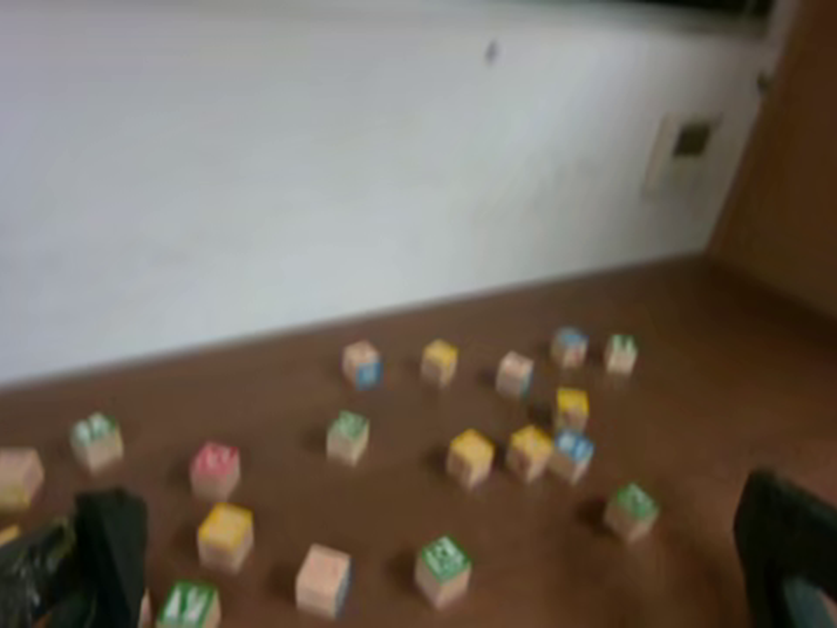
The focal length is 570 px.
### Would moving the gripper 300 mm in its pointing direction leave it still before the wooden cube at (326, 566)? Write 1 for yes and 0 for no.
0

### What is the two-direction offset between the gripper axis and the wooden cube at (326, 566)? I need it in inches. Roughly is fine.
left by 3, down by 11

